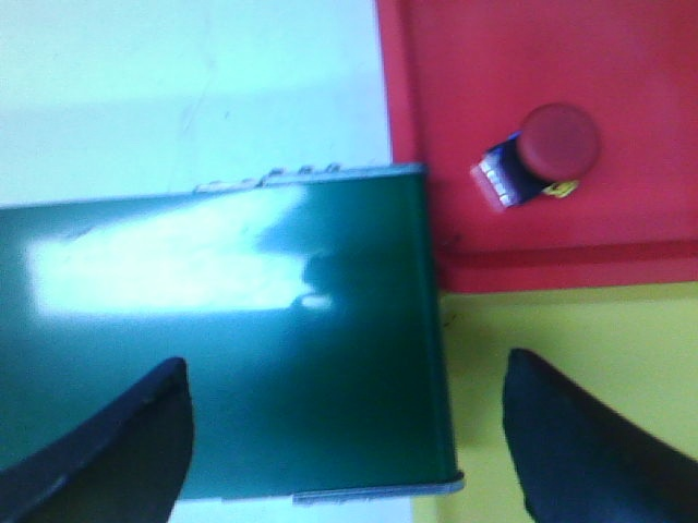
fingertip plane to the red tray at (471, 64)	25.8cm
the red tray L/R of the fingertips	Right
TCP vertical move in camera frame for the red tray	Up
